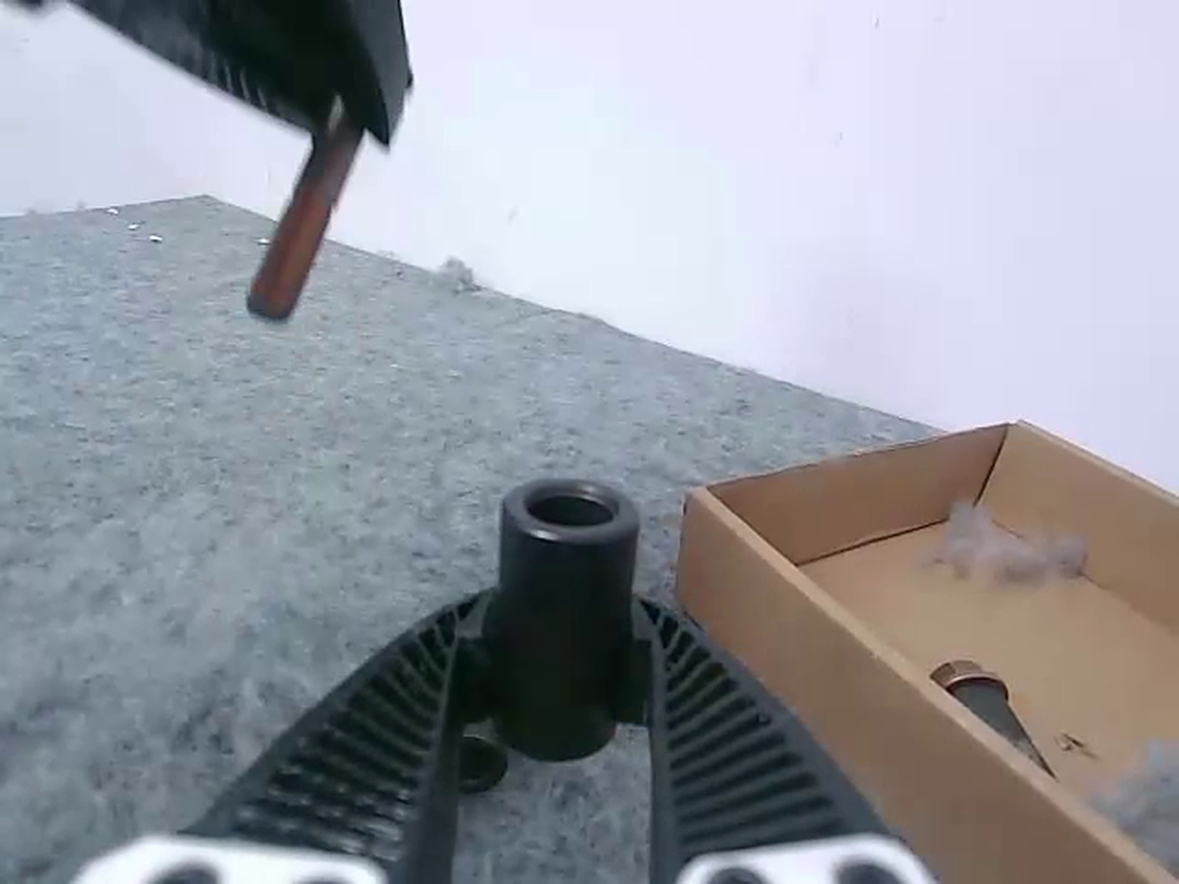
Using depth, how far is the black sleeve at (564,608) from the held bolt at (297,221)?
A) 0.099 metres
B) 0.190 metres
A)
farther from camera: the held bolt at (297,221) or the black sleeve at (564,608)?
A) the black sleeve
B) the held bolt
B)
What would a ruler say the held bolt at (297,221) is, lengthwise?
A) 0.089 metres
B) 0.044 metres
B)
